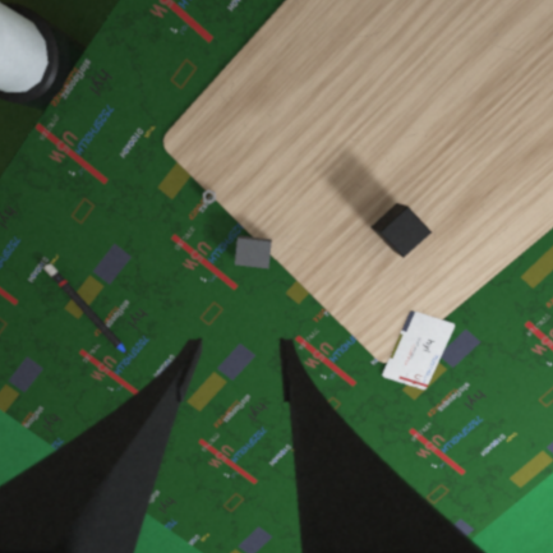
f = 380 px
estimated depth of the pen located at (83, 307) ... 43 centimeters.
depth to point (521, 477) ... 50 centimeters.
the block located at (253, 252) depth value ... 40 centimeters.
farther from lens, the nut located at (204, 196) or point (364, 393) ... Point (364, 393).
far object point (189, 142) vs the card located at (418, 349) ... The card located at (418, 349).
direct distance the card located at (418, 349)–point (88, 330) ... 38 centimeters.
